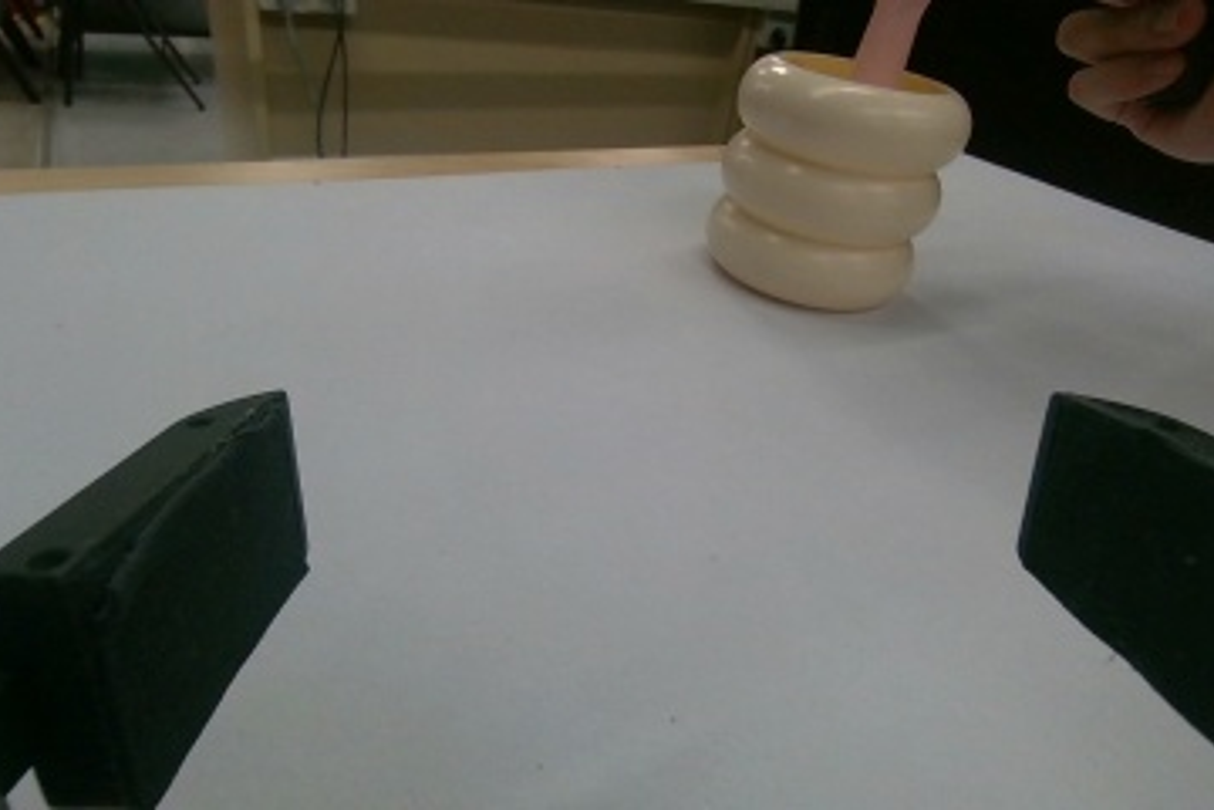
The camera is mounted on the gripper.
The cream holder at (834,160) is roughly 98 millimeters across.
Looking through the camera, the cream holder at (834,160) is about 308 millimeters away.
